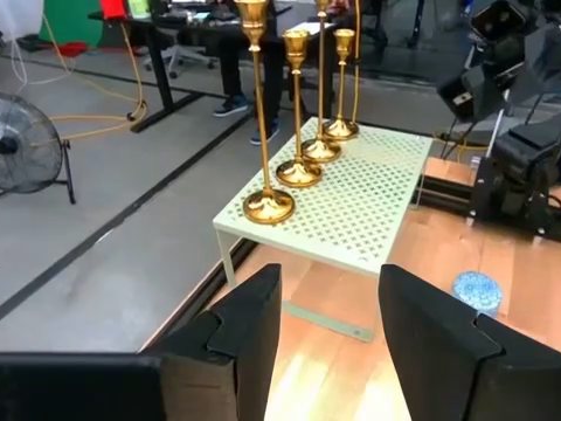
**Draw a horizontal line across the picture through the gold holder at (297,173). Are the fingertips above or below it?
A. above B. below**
B

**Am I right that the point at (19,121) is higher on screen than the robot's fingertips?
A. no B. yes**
B

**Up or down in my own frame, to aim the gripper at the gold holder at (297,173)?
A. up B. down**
B

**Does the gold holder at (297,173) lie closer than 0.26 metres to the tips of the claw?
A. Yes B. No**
B

